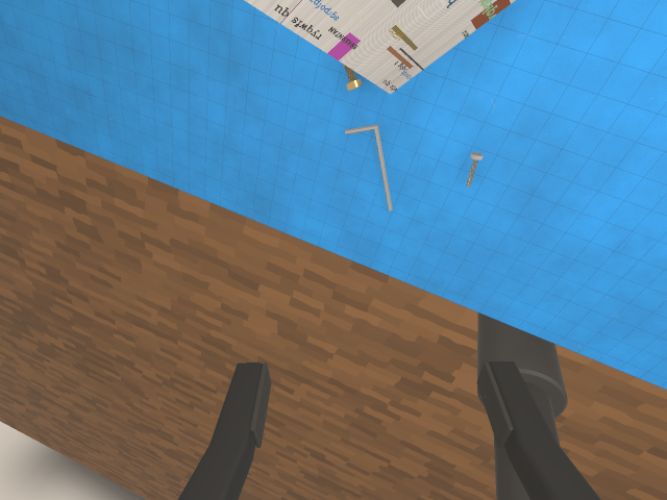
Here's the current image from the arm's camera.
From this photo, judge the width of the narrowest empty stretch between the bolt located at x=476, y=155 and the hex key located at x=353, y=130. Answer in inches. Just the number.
2.7
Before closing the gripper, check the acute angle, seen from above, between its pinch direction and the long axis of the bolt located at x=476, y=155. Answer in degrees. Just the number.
85
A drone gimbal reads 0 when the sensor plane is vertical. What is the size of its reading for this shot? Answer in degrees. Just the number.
53
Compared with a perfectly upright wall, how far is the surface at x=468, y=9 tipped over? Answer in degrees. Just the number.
30
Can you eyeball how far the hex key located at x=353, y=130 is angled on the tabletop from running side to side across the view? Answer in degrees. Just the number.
76
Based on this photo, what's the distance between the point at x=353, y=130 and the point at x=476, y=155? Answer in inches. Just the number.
4.2
